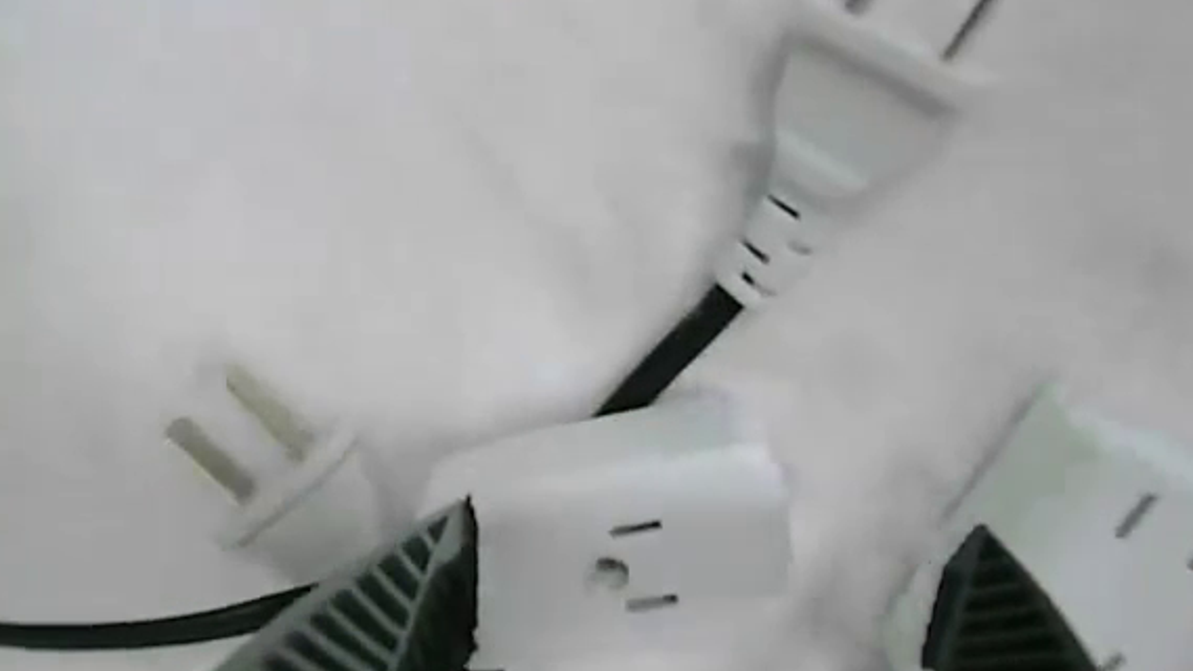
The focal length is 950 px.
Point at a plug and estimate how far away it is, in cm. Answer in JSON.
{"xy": [871, 101], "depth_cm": 10.8}
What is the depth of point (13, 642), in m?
0.14
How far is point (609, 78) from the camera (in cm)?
10.8
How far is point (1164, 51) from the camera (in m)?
0.11
